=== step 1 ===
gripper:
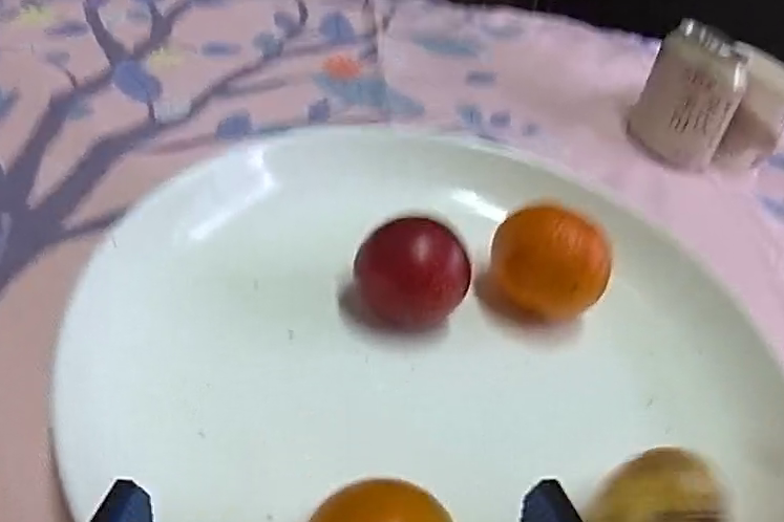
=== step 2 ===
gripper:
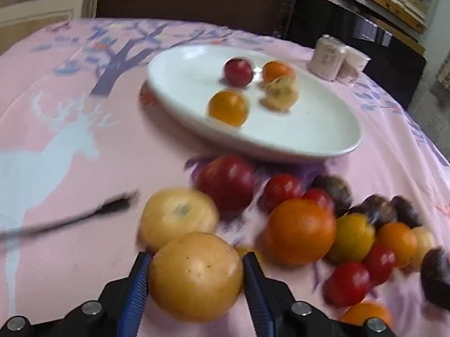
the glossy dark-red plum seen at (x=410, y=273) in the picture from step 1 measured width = 40 millimetres
